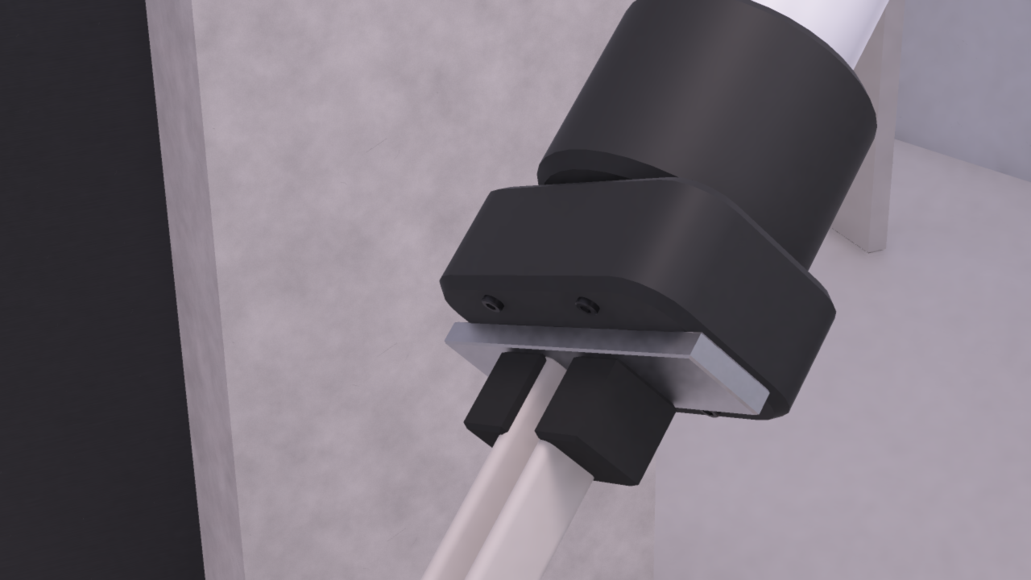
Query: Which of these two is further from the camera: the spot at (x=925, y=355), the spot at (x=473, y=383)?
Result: The spot at (x=925, y=355)
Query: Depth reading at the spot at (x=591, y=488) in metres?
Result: Roughly 2.01 m
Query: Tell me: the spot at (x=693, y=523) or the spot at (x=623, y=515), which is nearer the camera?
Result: The spot at (x=623, y=515)
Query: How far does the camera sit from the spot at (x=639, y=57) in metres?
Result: Roughly 0.40 m
